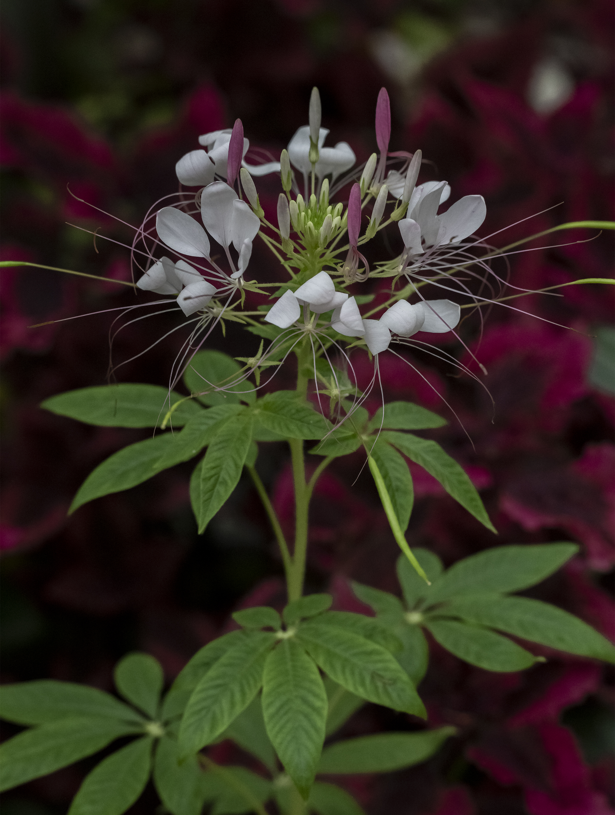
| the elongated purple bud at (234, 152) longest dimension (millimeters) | 21 |
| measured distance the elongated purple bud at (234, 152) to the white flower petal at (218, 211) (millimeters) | 19 |
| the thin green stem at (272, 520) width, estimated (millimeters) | 3 |
